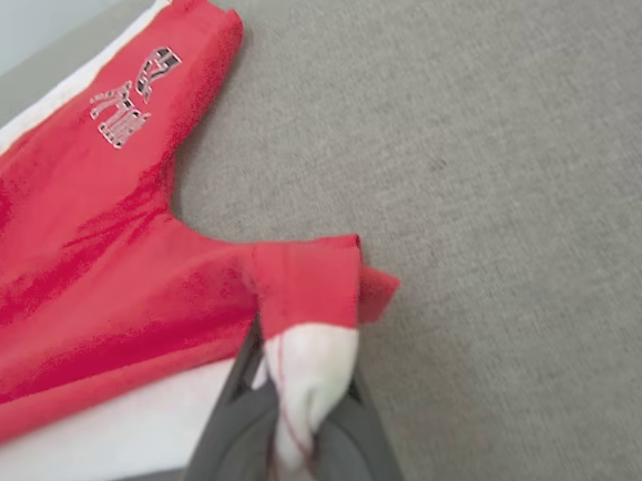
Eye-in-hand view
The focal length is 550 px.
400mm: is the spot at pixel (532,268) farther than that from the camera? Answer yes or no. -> No.
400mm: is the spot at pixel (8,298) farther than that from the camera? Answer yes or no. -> No.
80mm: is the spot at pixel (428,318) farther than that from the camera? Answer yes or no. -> Yes.
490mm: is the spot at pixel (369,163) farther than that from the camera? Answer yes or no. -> No.
